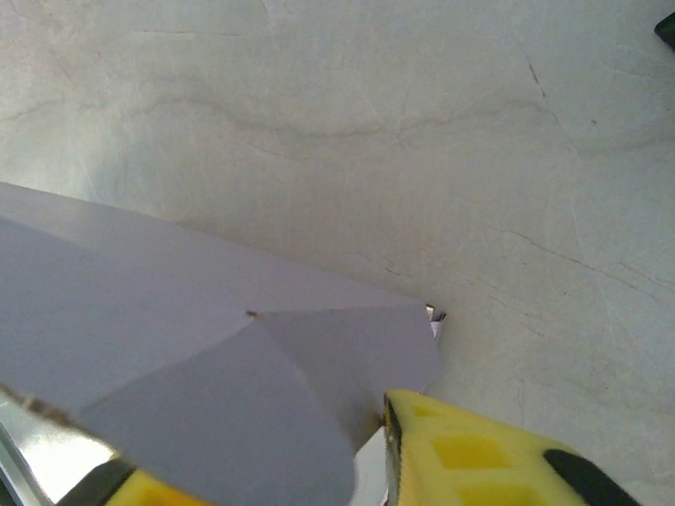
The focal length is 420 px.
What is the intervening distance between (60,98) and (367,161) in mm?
283

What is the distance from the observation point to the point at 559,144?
0.187 meters

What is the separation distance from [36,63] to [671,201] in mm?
462

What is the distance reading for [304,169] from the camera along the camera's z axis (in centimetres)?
24.3

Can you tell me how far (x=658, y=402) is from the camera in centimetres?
17.1

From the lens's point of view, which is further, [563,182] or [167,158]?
[167,158]

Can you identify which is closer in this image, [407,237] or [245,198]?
[407,237]

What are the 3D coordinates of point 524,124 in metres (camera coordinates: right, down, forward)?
(0.090, -0.061, 0.193)

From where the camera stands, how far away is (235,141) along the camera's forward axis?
0.868 feet

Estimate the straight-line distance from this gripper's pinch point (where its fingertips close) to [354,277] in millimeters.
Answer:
139

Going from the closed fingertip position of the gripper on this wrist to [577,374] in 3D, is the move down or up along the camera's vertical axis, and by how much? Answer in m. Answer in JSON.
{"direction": "down", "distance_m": 0.019}

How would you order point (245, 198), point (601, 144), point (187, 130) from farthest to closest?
point (187, 130) → point (245, 198) → point (601, 144)

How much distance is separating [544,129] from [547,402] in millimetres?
126

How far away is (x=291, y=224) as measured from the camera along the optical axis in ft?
0.811

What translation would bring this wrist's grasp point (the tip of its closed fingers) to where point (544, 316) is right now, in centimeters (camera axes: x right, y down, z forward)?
(9.6, -0.6, 9.7)

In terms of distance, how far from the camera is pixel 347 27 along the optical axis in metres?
0.231

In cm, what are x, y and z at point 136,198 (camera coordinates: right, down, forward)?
(-14.4, -4.1, 30.3)

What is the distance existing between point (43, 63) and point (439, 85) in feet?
1.124

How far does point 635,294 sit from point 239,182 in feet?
0.712

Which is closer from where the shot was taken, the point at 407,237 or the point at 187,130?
the point at 407,237

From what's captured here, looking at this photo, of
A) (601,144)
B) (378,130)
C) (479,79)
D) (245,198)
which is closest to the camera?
(601,144)

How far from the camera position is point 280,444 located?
7.0 centimetres

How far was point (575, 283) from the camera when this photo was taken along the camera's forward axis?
184 mm

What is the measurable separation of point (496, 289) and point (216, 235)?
0.570 ft

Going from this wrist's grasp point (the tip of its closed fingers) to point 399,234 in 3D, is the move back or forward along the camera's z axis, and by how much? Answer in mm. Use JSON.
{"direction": "forward", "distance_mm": 126}

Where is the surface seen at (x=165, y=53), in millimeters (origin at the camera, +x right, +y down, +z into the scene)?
(-119, -143, 291)

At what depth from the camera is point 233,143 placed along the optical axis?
0.265 m
